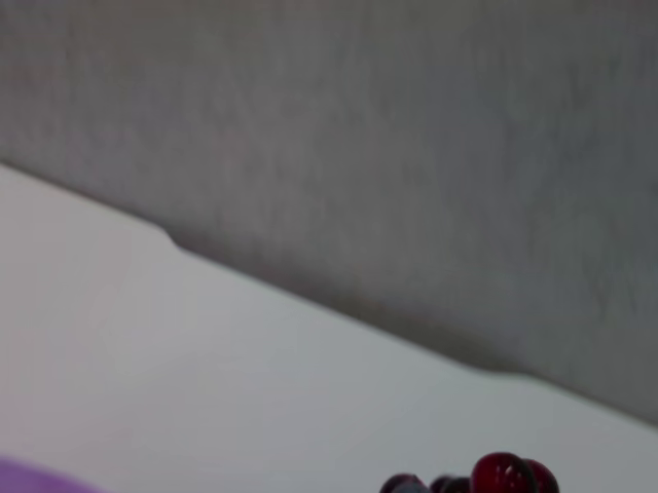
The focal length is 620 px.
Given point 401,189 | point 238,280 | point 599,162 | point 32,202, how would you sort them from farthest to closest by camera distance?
point 32,202, point 238,280, point 401,189, point 599,162

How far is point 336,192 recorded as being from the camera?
22.49 inches

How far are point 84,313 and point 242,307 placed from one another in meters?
0.13

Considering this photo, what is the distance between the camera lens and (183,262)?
625 millimetres

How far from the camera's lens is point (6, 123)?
0.75m

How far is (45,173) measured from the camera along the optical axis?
0.75 m

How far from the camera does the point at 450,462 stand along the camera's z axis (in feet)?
1.47

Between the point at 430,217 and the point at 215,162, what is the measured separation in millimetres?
226

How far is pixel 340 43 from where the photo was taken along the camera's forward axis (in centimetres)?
52.0

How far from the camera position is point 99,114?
0.67 metres

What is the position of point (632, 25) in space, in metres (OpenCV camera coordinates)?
(0.199, -0.150, 0.421)

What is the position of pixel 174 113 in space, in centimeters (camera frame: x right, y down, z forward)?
(-16.1, -13.4, 62.4)

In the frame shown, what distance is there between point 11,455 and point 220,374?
0.501 feet

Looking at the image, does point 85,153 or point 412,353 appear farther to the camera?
point 85,153

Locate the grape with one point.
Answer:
[504, 478]

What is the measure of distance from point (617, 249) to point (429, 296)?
0.536 ft

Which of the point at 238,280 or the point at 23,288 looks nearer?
the point at 23,288

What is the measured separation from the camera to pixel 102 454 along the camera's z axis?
1.311ft
